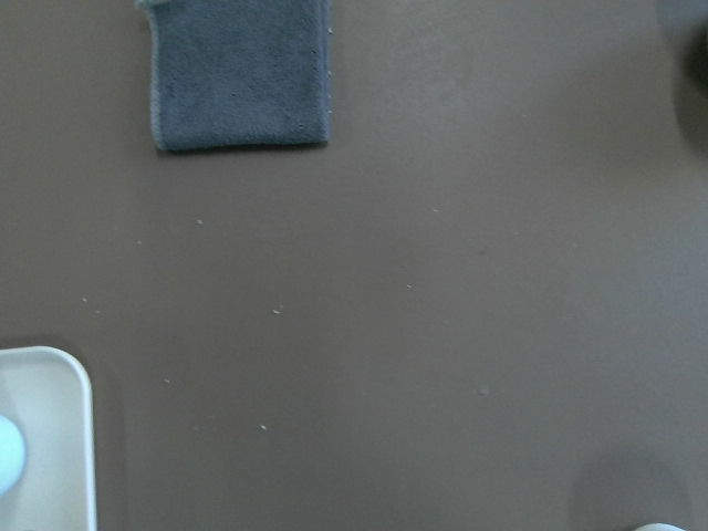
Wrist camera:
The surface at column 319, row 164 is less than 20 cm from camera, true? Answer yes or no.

no

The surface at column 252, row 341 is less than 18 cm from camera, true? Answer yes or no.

no

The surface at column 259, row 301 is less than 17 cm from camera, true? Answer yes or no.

no

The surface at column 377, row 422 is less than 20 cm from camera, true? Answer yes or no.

no

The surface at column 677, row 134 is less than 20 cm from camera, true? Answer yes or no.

no

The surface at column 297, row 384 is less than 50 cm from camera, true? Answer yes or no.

yes

